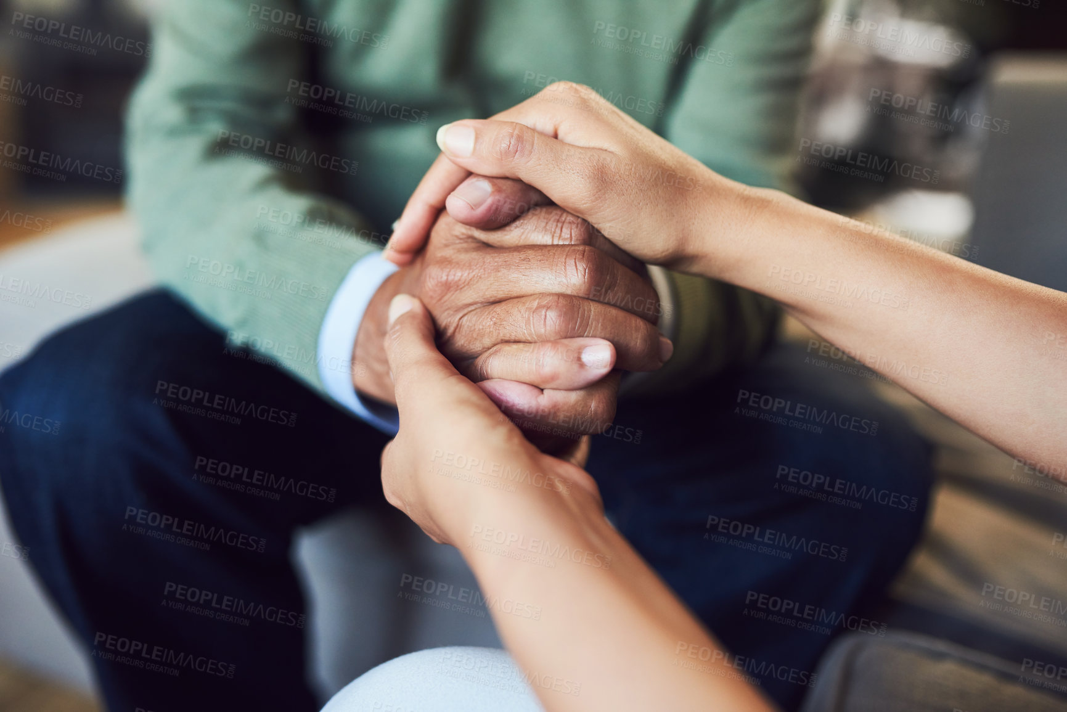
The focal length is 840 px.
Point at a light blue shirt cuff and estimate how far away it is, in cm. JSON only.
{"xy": [346, 335], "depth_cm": 42.5}
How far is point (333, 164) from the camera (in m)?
0.578
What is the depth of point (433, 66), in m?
0.542
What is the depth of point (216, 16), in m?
0.516
